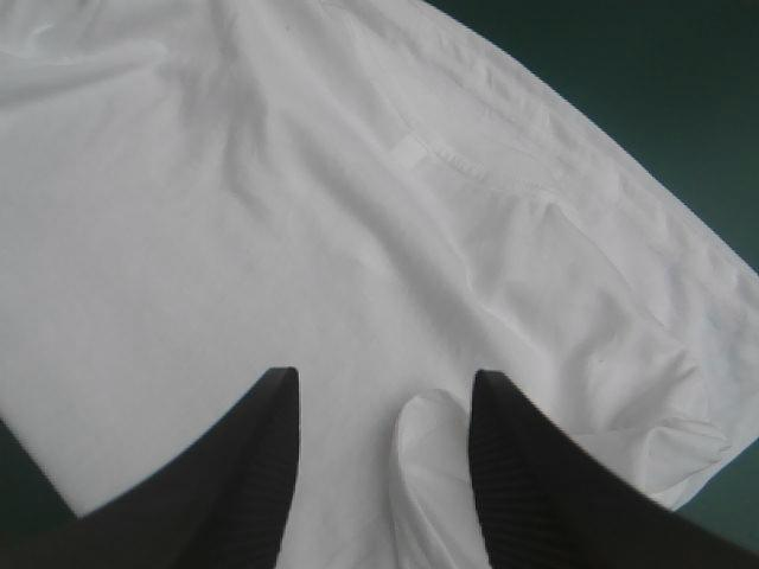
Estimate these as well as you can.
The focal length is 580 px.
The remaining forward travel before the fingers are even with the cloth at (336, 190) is 197 mm.
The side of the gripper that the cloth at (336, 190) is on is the left.
